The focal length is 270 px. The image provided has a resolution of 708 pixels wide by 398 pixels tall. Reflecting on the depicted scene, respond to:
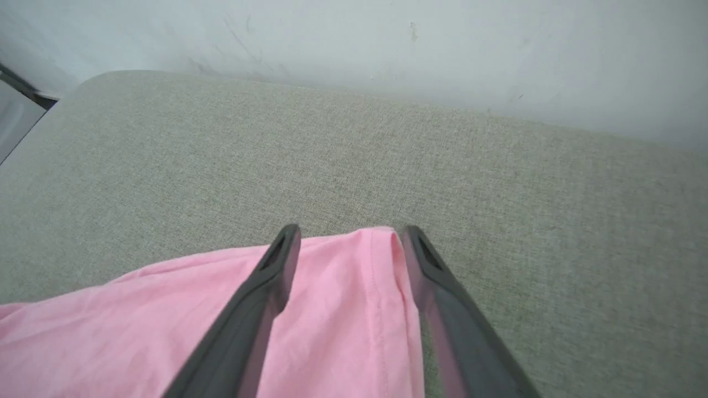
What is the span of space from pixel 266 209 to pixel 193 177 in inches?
3.20

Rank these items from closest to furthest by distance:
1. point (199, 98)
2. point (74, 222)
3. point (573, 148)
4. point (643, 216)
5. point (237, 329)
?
1. point (237, 329)
2. point (643, 216)
3. point (573, 148)
4. point (74, 222)
5. point (199, 98)

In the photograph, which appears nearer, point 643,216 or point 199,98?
point 643,216

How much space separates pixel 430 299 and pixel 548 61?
0.931 ft

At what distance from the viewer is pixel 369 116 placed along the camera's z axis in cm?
23.6

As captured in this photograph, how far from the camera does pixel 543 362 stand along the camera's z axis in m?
0.125

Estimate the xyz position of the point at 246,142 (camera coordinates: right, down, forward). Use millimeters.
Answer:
(-94, -49, 241)

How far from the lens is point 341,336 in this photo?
13.6cm

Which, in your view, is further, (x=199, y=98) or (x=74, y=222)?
(x=199, y=98)

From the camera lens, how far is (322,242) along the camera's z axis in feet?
0.548

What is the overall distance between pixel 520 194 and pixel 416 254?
0.120m

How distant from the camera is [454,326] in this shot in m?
0.068

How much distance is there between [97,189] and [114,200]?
0.034 meters

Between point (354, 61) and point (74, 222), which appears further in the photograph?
point (354, 61)

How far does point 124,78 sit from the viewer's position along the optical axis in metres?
0.377

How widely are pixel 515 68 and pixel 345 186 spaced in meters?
0.220

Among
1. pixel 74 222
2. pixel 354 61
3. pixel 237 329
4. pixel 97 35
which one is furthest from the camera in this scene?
pixel 97 35

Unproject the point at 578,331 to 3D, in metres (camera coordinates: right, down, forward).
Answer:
(0.110, 0.066, 0.128)

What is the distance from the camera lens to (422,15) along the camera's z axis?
10.23 inches

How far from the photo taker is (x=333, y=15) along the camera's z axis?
0.296 metres

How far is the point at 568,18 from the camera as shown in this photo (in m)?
0.213

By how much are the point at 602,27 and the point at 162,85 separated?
1.502 ft

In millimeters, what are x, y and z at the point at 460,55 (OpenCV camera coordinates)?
(112, -148, 280)
